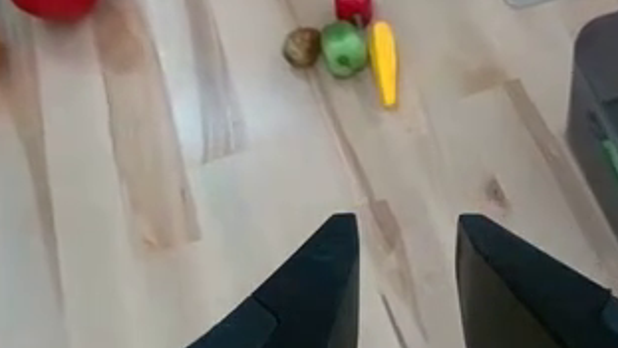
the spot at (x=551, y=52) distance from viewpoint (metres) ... 0.41
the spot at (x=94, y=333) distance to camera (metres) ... 0.38
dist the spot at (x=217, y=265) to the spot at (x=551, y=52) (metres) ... 0.25
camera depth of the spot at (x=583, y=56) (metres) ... 0.32
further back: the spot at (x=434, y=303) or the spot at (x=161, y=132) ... spot at (x=161, y=132)
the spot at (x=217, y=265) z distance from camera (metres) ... 0.38
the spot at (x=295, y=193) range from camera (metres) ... 0.40
